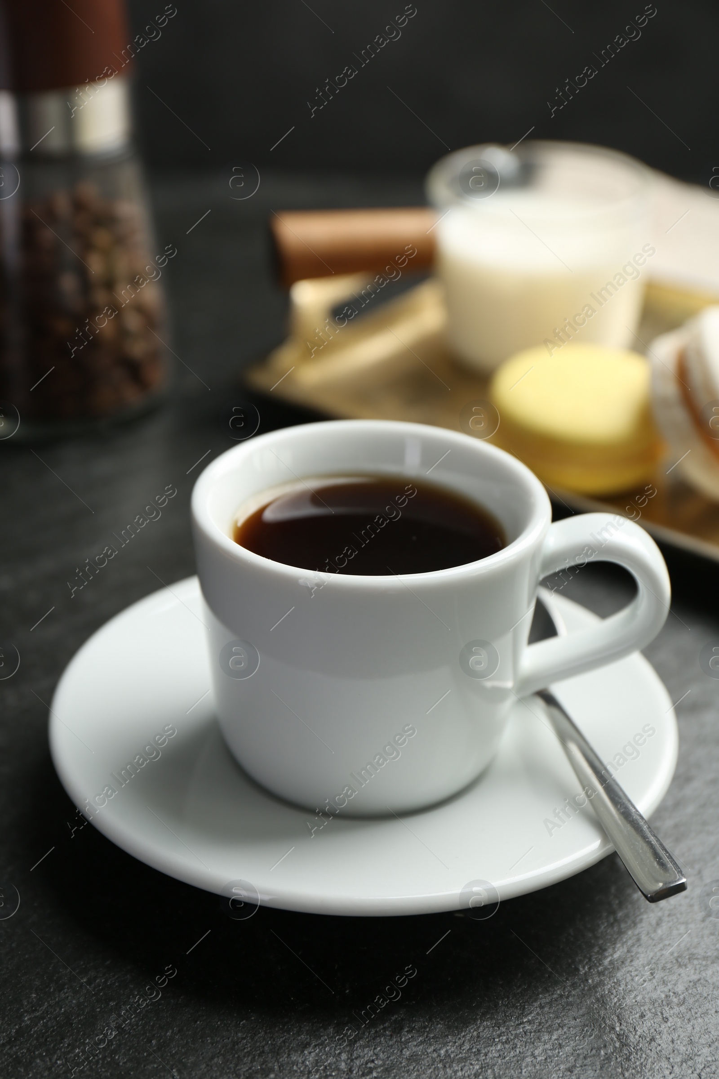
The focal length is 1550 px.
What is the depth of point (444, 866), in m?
0.317
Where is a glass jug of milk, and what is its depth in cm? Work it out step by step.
Location: (539, 247)
Edges: (449, 305), (649, 176)
Span in the image = √((649 - 449)² + (305 - 176)²) = 238 px
Actual span ≈ 8.7 cm
Distance from the camera = focal length · actual span / span in the image = 1550 · 8.7 / 238 = 56.7 cm
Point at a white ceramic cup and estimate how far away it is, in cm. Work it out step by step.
Location: (396, 637)
Edges: (211, 672), (661, 556)
Span in the image = √((661 - 211)² + (672 - 556)²) = 465 px
Actual span ≈ 9.8 cm
Distance from the camera = focal length · actual span / span in the image = 1550 · 9.8 / 465 = 32.7 cm
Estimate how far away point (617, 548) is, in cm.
33.4
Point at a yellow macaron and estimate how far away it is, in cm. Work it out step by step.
Location: (578, 416)
Edges: (494, 375), (658, 457)
Span in the image = √((658 - 494)² + (457 - 375)²) = 183 px
Actual span ≈ 5.8 cm
Distance from the camera = focal length · actual span / span in the image = 1550 · 5.8 / 183 = 49.1 cm
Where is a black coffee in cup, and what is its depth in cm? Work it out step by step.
Location: (371, 528)
Edges: (235, 526), (503, 530)
Span in the image = √((503 - 235)² + (530 - 526)²) = 268 px
Actual span ≈ 6.1 cm
Distance from the camera = focal length · actual span / span in the image = 1550 · 6.1 / 268 = 35.3 cm
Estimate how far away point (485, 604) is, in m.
0.320
